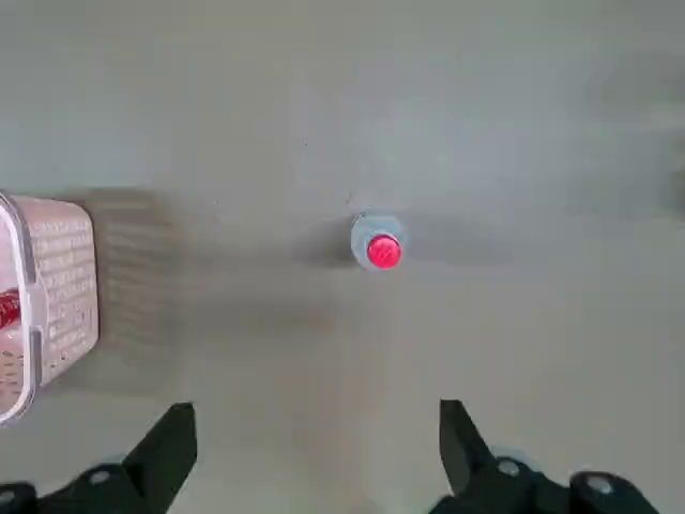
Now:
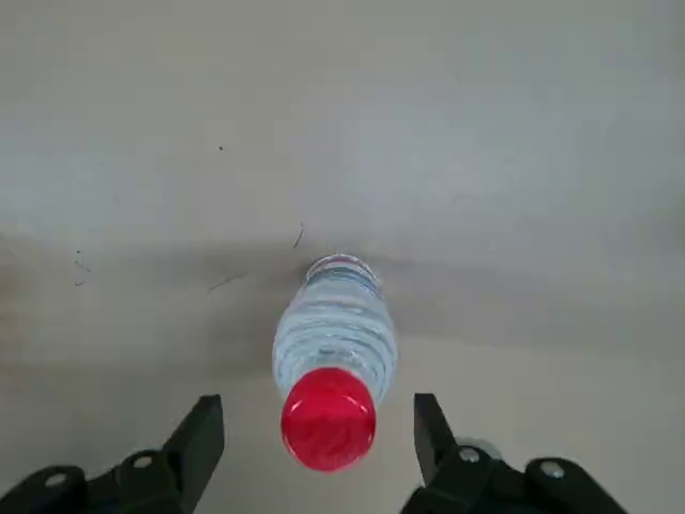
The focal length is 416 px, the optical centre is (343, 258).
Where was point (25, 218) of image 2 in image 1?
[188, 182]
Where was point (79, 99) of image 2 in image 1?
[225, 113]
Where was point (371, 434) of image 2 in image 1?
[399, 256]
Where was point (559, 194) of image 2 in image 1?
[501, 177]
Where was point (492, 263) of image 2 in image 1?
[461, 217]
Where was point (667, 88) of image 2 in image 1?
[563, 119]
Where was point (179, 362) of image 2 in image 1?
[275, 270]
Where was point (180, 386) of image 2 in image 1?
[275, 284]
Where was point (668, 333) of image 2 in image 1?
[562, 261]
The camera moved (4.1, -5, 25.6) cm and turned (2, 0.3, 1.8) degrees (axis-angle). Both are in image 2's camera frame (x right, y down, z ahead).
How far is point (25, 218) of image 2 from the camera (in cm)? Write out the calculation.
Match in image 1: (188, 182)
Lens distortion: small
Without the rotation = (188, 182) rotated by (-2, -0.3, -1.8) degrees = (184, 202)
Disparity in x = 184 - 25 = 159 px
Pixels from centre = 184 - 343 = -159 px
Depth = (focal length · move right - pixels from centre · move ahead) / disparity = (416 · 4.1 - (-159) · 25.6) / 159 = (1705.6 - (-4070.4)) / 159 = 5776 / 159 = 36.3 cm
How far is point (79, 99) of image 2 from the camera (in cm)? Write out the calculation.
Match in image 1: (225, 113)
Lens distortion: small
Without the rotation = (225, 113) rotated by (-2, -0.3, -1.8) degrees = (220, 133)
Disparity in x = 220 - 79 = 141 px
Pixels from centre = 220 - 343 = -123 px
Depth = (focal length · move right - pixels from centre · move ahead) / disparity = (416 · 4.1 - (-123) · 25.6) / 141 = (1705.6 - (-3148.8)) / 141 = 4854.4 / 141 = 34.4 cm
